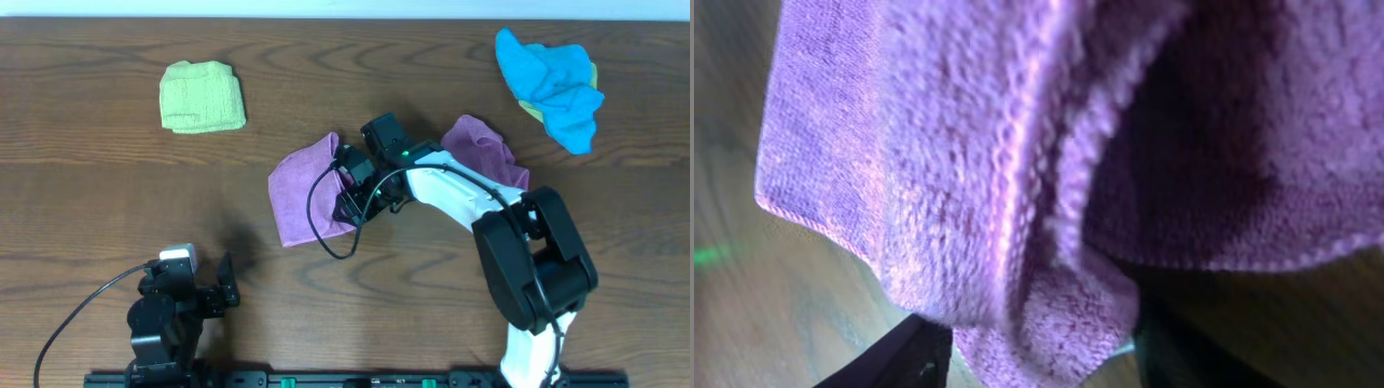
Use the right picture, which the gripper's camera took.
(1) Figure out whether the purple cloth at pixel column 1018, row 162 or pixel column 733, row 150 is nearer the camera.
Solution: the purple cloth at pixel column 1018, row 162
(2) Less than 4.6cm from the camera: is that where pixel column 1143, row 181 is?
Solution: nope
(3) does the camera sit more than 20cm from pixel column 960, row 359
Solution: nope
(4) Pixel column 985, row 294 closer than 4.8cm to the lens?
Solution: nope
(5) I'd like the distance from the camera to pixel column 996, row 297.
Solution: 6.8cm
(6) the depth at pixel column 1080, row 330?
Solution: 7.9cm
